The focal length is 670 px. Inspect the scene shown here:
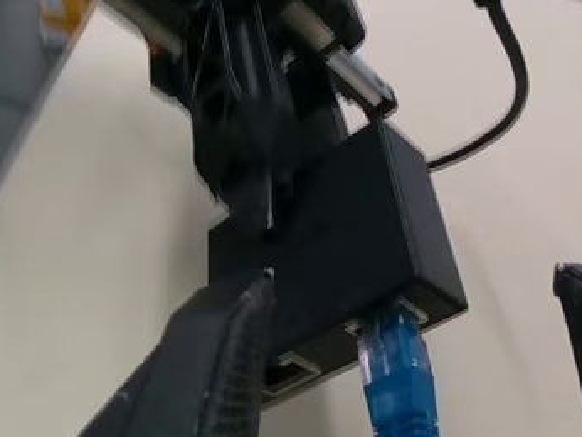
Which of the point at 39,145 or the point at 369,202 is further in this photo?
the point at 39,145

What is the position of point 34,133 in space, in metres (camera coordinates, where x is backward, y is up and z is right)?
(-0.300, 0.037, -0.111)

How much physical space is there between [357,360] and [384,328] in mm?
20

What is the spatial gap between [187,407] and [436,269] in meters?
0.079

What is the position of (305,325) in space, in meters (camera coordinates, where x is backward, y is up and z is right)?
(-0.141, -0.023, 0.003)

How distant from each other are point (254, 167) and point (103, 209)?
13.5 centimetres

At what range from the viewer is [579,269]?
0.095 metres

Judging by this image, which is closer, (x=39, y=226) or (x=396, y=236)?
(x=396, y=236)

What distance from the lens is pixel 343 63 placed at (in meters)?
0.206

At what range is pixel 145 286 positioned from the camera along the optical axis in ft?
0.841

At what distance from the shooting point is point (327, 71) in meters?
0.203

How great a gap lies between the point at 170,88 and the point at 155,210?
94 mm

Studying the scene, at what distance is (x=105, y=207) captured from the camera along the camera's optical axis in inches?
11.03

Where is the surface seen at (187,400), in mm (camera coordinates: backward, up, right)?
(-67, -18, -10)

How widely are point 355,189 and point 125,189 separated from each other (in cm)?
16.4

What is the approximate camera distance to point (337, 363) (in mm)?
149

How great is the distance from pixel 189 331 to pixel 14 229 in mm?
203

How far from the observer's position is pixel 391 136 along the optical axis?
156 millimetres

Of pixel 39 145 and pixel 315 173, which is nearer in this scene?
pixel 315 173

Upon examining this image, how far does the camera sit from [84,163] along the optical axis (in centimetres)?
29.5

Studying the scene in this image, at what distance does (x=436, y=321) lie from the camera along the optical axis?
0.138 metres
